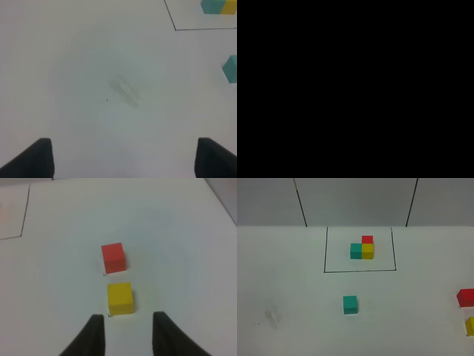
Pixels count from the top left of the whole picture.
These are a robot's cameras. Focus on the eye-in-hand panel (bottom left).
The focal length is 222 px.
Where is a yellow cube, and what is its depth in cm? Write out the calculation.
Location: (120, 298)
Opposite edges: (118, 283), (122, 314)
Size in the image = √((122 - 118)² + (314 - 283)²) = 31 px
Real size ≈ 5.4 cm
Distance = focal length × real size / size in the image = 222 × 5.4 / 31 = 38.7 cm
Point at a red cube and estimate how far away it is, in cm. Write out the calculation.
Location: (113, 257)
Opposite edges: (111, 244), (116, 272)
Size in the image = √((116 - 111)² + (272 - 244)²) = 28 px
Real size ≈ 5.5 cm
Distance = focal length × real size / size in the image = 222 × 5.5 / 28 = 43.6 cm
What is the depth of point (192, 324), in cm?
36.0
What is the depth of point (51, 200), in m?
0.624
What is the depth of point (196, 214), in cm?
52.7
